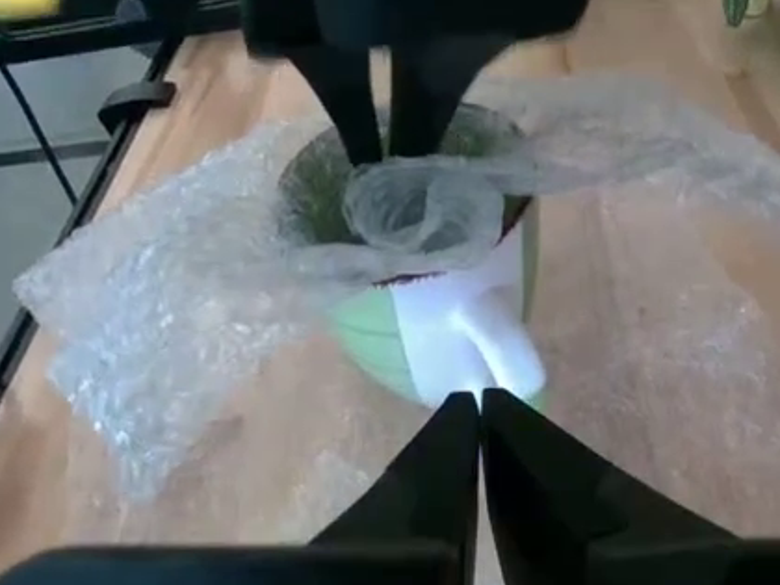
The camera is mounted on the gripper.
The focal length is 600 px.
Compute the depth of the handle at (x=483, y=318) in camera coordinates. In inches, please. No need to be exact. 7 in
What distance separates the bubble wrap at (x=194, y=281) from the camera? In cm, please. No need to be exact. 19 cm
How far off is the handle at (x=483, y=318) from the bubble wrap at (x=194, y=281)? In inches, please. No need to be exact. 4 in
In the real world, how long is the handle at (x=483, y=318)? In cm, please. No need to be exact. 3 cm
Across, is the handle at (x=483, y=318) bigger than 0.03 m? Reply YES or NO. NO
